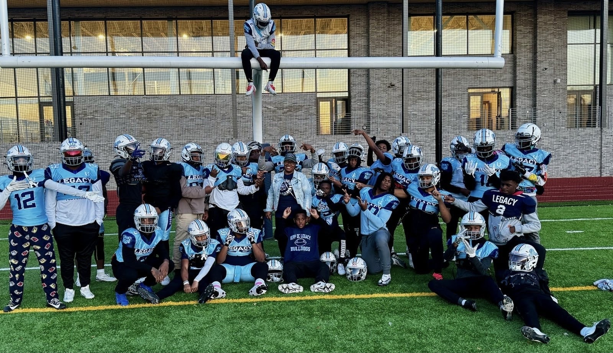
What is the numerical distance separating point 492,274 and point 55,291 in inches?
216

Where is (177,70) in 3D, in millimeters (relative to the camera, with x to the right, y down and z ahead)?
(-5131, -4209, 19078)

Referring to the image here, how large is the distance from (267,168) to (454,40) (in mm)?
14312

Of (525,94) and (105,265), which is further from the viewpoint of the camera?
(525,94)

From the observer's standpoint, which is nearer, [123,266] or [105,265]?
[123,266]

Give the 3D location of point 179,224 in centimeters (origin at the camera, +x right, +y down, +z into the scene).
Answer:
(-183, 69, 689)

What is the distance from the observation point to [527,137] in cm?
660

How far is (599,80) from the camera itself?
1633 centimetres

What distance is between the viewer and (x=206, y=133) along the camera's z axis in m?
18.7

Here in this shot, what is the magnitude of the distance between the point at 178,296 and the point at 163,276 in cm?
36

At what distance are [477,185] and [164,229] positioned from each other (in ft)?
14.4

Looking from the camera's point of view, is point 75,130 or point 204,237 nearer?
point 204,237

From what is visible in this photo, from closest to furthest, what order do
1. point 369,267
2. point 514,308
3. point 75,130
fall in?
1. point 514,308
2. point 369,267
3. point 75,130

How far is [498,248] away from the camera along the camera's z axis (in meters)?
5.89

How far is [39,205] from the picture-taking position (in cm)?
536

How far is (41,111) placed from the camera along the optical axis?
61.6ft

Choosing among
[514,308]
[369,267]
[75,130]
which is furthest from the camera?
[75,130]

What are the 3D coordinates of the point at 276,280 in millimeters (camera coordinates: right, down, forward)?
(-396, 1390, 6395)

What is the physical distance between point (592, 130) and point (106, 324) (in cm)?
1916

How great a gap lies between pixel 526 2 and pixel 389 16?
561 centimetres

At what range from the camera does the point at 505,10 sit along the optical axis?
63.4ft

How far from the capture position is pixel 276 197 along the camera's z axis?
23.8 feet

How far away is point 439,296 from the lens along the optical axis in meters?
5.73
